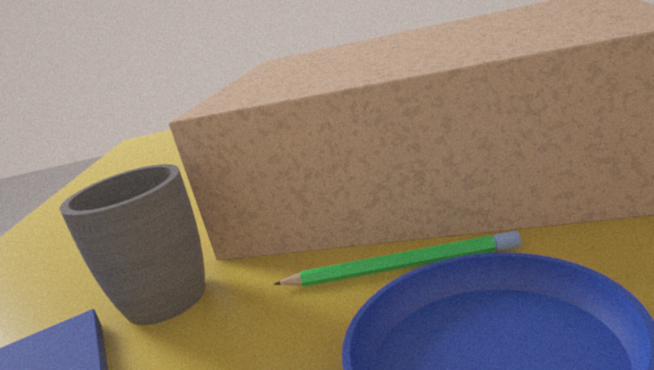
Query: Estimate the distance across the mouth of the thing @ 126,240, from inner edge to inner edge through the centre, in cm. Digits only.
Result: 5
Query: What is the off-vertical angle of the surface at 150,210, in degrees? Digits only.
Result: 0
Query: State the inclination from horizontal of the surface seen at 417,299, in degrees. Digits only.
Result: 60
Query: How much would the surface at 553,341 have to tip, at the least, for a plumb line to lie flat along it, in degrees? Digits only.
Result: 90
